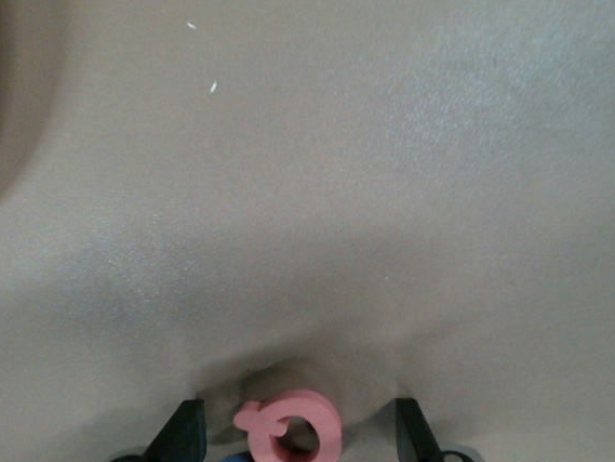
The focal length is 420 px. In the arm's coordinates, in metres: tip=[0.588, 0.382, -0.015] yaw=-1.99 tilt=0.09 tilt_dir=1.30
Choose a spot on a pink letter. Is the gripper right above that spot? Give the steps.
Pink letter: at (293, 434)
Where the gripper would land: (300, 413)
Gap right in the picture ≈ -0.001 m
Gap up in the picture ≈ -0.002 m
Picture right, in the arm's axes = (cos(yaw), sin(yaw)) = (cos(-1.99), sin(-1.99)) = (-0.407, -0.913)
Picture up, in the arm's axes = (-sin(yaw), cos(yaw)) = (0.913, -0.407)
Move = gap right × picture right + gap up × picture up = -0.001 × (-0.407, -0.913) + (-0.002) × (0.913, -0.407) = (-0.001, 0.002) m
Goal = tip + move = (0.588, 0.382) + (-0.001, 0.002) = (0.587, 0.384) m
Distance to move = √((-0.001)² + 0.002²) = 0.002 m
Lined up (within 0.02 m)? 0.002 < 0.02, so yes
